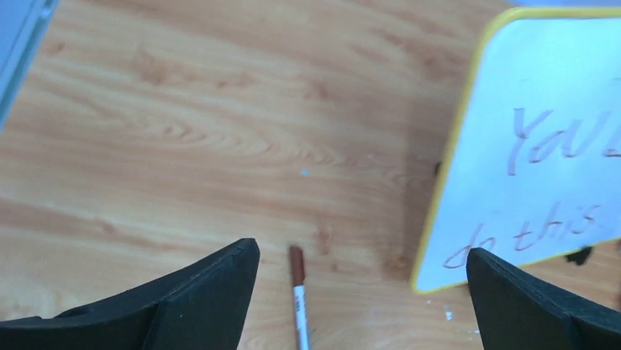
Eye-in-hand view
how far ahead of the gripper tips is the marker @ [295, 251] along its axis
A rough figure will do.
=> 12 centimetres.
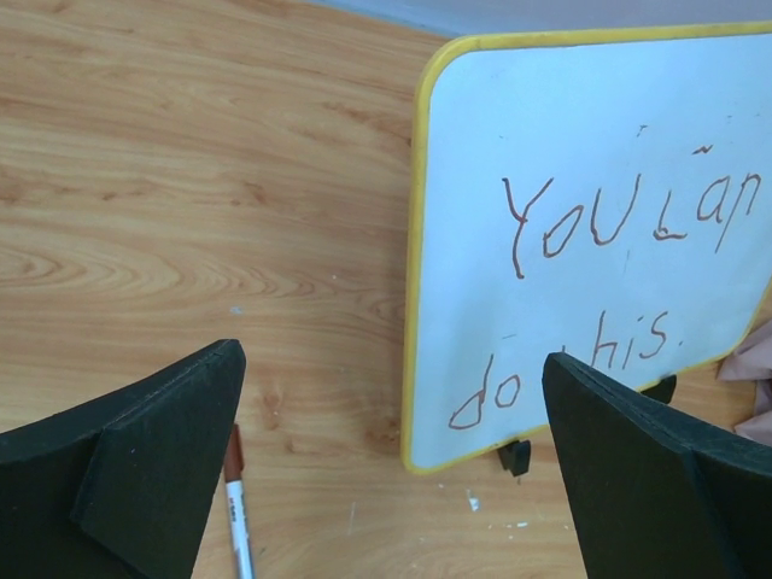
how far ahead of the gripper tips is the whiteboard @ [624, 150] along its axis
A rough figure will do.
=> 16 centimetres.
